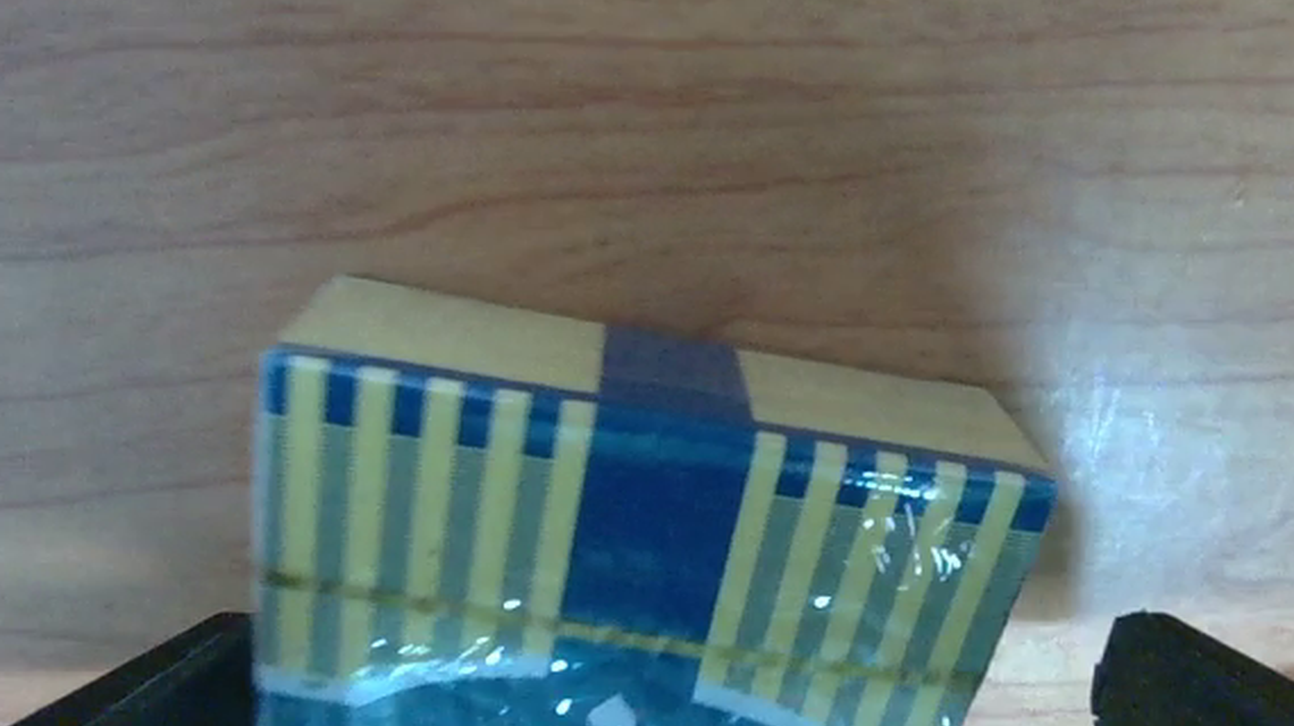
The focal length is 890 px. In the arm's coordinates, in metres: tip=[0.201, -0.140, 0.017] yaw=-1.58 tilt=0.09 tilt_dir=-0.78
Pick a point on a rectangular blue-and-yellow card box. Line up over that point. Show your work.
Rectangular blue-and-yellow card box: pixel (632, 606)
Spot straight below the gripper: (692, 669)
Error right in the picture ≈ -0.006 m
Error up in the picture ≈ 0.019 m
Picture right, in the arm's axes = (cos(yaw), sin(yaw)) = (cos(-1.58), sin(-1.58)) = (-0.009, -1.000)
Picture up, in the arm's axes = (-sin(yaw), cos(yaw)) = (1.000, -0.009)
Move = error right * picture right + error up * picture up = -0.006 * (-0.009, -1.000) + 0.019 * (1.000, -0.009) = (0.019, 0.006) m
Goal = tip + move = (0.201, -0.140) + (0.019, 0.006) = (0.220, -0.134) m
Distance to move = sqrt(0.019^2 + 0.006^2) = 0.01992 m
Lined up to begin with (within 0.02 m)? 0.01992 < 0.02, so yes
